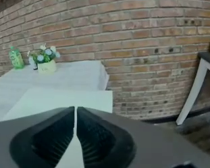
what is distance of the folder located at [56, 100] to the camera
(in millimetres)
Around 309 millimeters
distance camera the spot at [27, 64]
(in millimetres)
Around 714 millimeters
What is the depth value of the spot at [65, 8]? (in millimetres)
Around 472 millimeters
